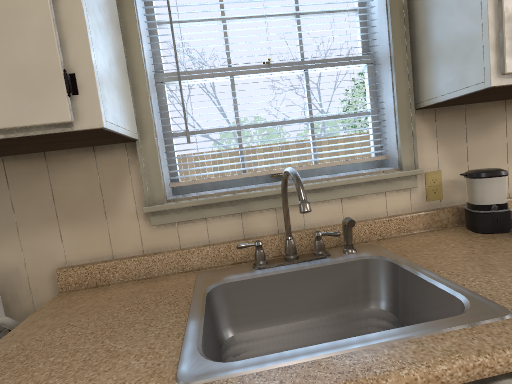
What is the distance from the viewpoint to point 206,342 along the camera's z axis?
64.7 cm

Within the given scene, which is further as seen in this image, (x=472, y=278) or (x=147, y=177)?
(x=147, y=177)

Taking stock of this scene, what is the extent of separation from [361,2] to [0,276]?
1658 mm

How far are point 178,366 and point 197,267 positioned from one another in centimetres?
50.4

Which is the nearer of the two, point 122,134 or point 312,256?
point 122,134

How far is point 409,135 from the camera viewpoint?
1.077 metres

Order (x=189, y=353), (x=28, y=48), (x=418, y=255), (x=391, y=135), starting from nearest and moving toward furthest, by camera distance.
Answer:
(x=189, y=353) < (x=28, y=48) < (x=418, y=255) < (x=391, y=135)

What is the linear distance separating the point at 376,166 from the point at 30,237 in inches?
51.07

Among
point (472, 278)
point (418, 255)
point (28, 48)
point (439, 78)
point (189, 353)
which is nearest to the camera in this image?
point (189, 353)

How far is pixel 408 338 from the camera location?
51.3cm

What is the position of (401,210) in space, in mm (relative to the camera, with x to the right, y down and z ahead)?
(565, 72, 1115)

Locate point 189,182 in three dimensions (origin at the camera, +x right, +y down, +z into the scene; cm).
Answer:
(-24.3, -3.5, 104.8)

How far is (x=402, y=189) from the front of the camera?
3.595 feet

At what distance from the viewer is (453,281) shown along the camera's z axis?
27.57 inches

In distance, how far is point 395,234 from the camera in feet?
3.598

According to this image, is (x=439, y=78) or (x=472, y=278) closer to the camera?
(x=472, y=278)

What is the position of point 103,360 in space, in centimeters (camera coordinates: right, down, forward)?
(-30.0, 33.1, 56.4)

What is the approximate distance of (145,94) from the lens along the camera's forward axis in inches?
37.27

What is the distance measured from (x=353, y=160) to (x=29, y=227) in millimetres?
1168

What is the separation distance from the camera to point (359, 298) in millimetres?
930

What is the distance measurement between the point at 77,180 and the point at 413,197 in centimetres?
122.0

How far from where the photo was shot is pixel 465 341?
1.607 feet

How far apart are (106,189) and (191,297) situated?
47.7 centimetres
